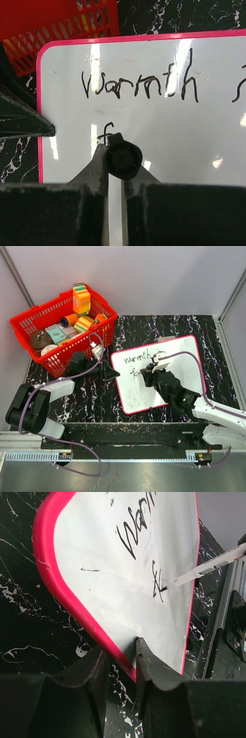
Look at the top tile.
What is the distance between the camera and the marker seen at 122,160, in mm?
75 mm
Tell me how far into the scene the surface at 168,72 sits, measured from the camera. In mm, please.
204 mm
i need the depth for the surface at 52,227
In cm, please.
3.1 cm
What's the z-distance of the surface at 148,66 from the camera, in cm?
20.8 cm
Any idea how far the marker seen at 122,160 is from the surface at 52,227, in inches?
1.8 in
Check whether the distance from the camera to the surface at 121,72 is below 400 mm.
Yes
